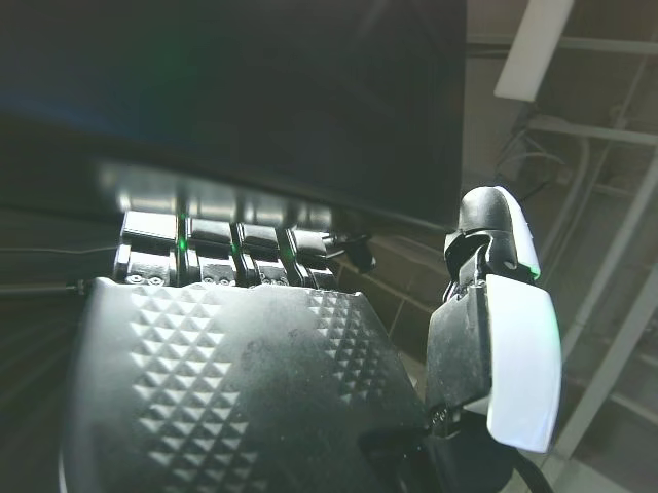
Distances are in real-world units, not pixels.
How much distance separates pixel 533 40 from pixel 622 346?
168.1cm

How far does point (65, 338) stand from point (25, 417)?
12.6 centimetres

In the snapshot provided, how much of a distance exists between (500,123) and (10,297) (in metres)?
2.390

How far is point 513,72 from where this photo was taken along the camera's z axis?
5.618 feet

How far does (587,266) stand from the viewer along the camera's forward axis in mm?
2217

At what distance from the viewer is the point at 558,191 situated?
215.7 centimetres

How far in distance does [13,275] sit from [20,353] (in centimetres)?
11.7

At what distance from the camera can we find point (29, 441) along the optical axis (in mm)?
402

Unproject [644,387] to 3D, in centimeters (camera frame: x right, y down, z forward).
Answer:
(182.9, 70.2, 198.5)

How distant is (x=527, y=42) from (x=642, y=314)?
5.020ft

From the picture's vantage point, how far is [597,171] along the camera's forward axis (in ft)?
6.712

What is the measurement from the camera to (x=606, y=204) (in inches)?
82.19

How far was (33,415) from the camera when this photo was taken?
423 millimetres

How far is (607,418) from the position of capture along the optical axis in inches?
84.17

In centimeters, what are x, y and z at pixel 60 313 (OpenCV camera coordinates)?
(-43.2, 6.6, 51.7)

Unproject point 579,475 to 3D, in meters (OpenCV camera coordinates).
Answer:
(1.580, 1.346, 2.185)

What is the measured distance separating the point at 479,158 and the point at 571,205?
642mm

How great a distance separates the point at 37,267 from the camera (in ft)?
1.687
